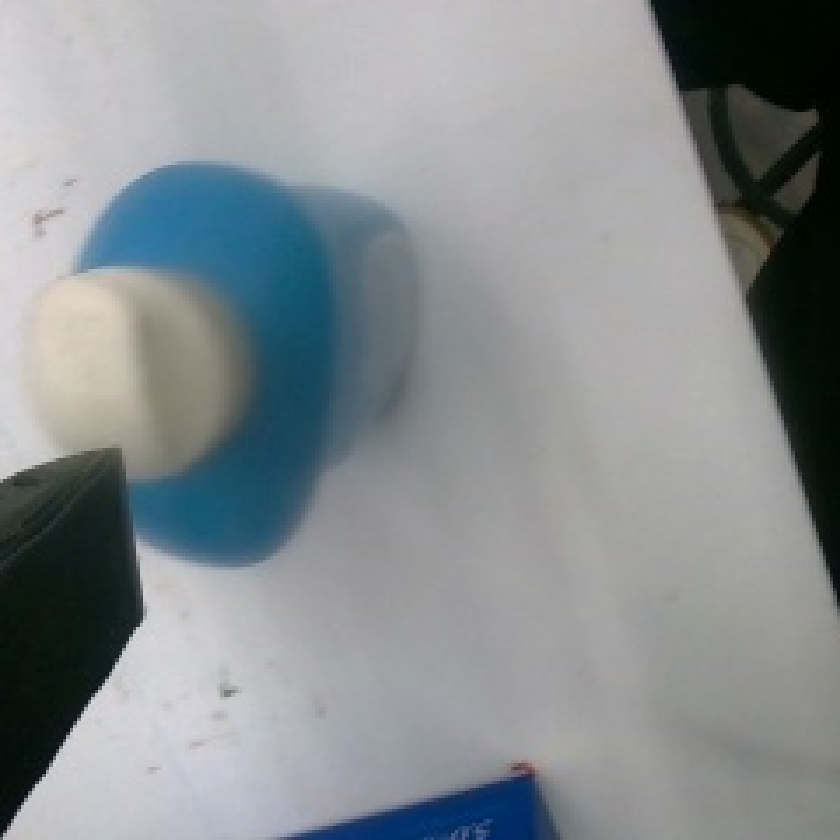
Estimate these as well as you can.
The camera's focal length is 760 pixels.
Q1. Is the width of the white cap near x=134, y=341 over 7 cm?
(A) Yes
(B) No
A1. B

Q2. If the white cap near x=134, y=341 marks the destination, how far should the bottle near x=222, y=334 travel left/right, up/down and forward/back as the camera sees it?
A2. 1.0 cm left, 0.2 cm down and 1.1 cm back

